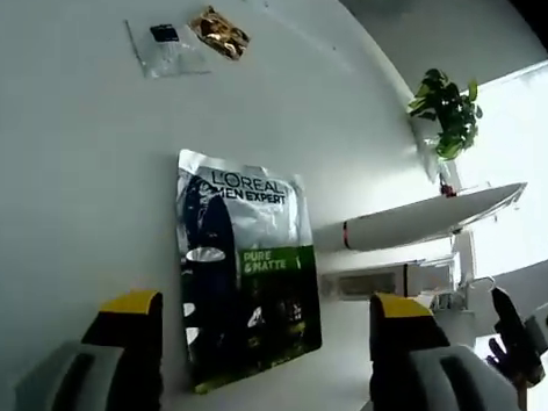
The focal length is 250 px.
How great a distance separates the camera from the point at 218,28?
0.196 m

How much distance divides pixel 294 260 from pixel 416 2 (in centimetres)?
324.0

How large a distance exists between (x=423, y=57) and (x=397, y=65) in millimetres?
323

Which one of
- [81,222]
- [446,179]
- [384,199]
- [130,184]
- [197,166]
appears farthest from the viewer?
[446,179]

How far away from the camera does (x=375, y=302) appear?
108mm

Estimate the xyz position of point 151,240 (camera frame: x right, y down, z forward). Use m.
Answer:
(-0.069, 0.021, 0.126)

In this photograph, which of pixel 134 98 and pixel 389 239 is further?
pixel 389 239

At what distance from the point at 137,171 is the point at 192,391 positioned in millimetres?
142

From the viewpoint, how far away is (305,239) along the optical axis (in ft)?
0.701

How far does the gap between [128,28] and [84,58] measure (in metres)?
0.050

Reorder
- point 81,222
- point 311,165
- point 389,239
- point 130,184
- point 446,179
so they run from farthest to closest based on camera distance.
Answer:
point 446,179 → point 311,165 → point 389,239 → point 130,184 → point 81,222

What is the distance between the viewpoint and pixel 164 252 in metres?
0.130

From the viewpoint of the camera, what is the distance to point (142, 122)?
133mm

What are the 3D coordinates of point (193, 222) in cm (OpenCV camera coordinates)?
(-4.9, 1.1, 14.5)

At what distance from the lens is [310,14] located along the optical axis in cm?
40.2

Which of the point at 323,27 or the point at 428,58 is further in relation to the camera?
the point at 428,58

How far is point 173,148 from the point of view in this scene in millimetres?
147

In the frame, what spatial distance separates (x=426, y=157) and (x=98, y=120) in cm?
106.4

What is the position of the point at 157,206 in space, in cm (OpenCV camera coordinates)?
(-6.8, 0.1, 13.3)

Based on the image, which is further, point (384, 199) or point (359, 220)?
point (384, 199)

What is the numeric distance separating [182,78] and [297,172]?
13.3 cm

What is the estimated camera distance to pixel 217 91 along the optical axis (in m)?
0.182

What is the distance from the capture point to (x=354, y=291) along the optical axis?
0.190 meters
